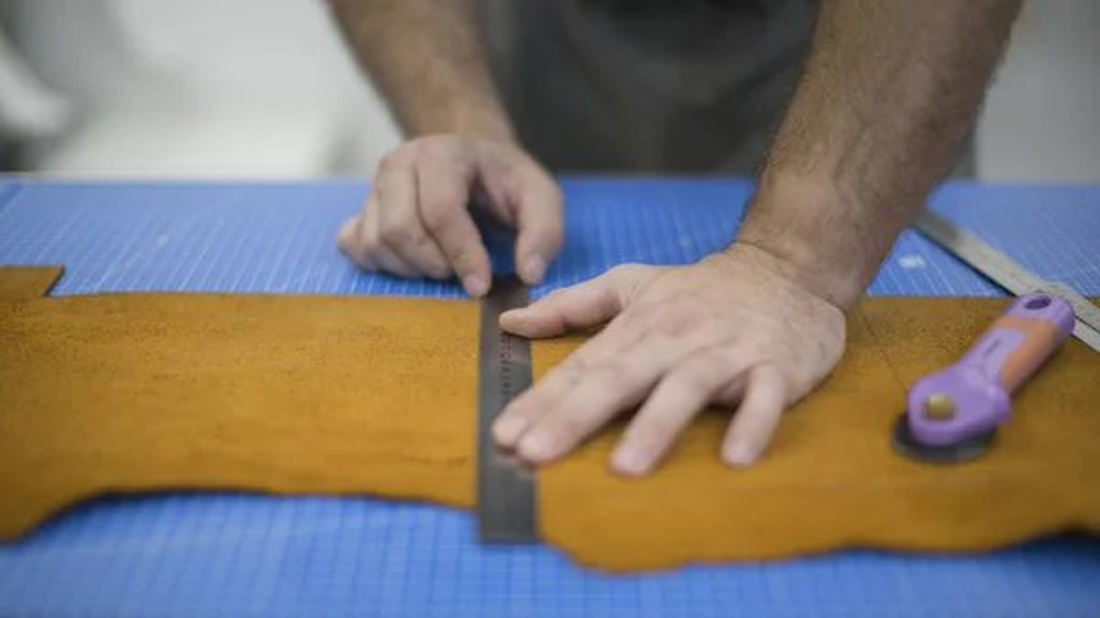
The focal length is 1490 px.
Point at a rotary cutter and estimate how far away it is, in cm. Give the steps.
Location: (981, 382)
Edge pixels: (910, 457), (1062, 297)
Size in the image = √((1062 − 910)² + (457 − 297)²) = 221 px
Physical size ≈ 10.5 cm
Depth = focal length × physical size ÷ size in the image = 1490 × 10.5 ÷ 221 = 70.8 cm
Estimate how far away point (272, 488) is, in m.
0.698
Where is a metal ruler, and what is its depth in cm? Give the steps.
Location: (492, 400)
Edge pixels: (499, 277), (505, 541)
Size in the image = √((505 − 499)² + (541 − 277)²) = 264 px
Physical size ≈ 12.6 cm
Depth = focal length × physical size ÷ size in the image = 1490 × 12.6 ÷ 264 = 71.1 cm
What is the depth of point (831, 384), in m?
0.767
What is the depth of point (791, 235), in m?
0.820
